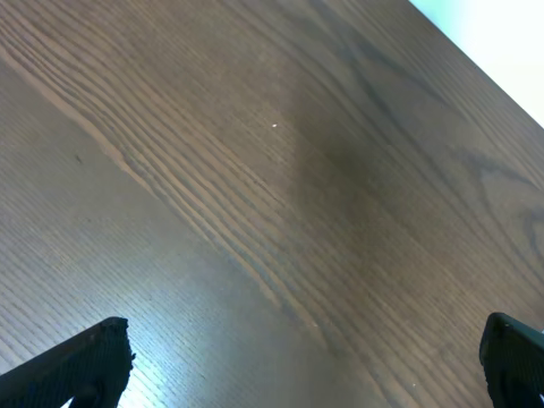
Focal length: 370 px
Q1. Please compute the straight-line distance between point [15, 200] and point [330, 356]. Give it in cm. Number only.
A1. 31.9

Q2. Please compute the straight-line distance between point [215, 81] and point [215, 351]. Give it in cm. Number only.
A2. 26.1

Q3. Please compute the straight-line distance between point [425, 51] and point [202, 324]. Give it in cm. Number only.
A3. 37.5

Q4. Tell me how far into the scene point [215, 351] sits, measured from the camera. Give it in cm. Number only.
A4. 33.7

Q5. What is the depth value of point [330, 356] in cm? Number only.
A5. 34.7

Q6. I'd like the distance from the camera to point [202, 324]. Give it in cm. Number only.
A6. 33.9

